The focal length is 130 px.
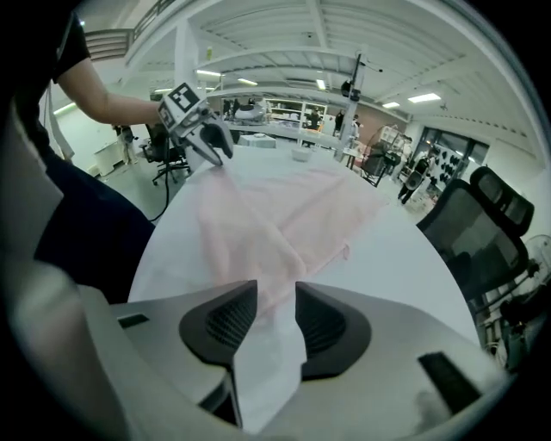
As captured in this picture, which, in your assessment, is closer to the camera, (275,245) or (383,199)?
(275,245)

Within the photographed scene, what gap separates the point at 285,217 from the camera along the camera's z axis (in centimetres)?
25.6

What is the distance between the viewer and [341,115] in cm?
134.6

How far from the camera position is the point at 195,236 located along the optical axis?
0.20 m

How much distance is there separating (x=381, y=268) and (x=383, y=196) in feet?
1.06

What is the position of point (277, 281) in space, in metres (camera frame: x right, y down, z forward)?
(0.003, 0.089, 0.164)

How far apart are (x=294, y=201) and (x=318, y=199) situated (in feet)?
0.23

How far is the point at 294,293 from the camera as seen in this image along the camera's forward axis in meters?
0.15

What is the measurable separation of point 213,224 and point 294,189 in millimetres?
216

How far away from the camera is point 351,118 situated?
88.5 centimetres

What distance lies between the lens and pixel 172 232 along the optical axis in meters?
0.20

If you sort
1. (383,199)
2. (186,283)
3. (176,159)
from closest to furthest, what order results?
(186,283) < (383,199) < (176,159)

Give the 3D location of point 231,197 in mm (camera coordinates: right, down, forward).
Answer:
(-103, -42, 293)

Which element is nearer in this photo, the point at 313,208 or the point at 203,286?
the point at 203,286

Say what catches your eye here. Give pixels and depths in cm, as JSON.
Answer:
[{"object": "towel", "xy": [275, 215], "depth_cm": 25.8}]

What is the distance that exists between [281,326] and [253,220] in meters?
0.18

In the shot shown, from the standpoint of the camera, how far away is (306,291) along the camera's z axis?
86 millimetres

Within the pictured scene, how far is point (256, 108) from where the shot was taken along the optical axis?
4.229 ft
